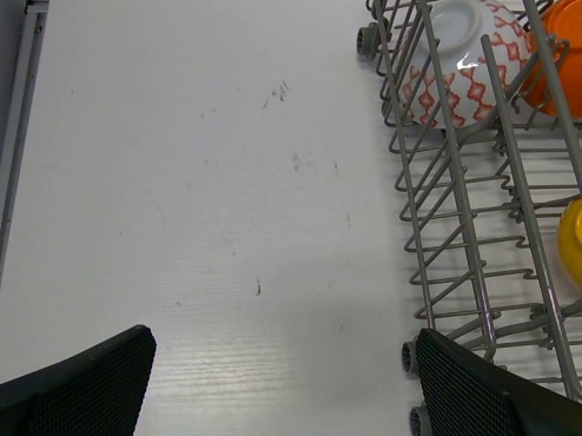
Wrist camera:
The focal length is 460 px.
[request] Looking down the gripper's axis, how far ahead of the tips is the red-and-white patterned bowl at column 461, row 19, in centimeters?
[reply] 31 cm.
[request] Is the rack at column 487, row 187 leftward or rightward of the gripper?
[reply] Right.
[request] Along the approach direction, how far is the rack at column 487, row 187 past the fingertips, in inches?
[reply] 11 in.
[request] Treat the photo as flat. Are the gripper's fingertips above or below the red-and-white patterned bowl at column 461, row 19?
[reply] Below.
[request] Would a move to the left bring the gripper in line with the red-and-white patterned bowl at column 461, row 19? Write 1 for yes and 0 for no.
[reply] 0
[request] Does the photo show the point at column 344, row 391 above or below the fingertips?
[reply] Below.
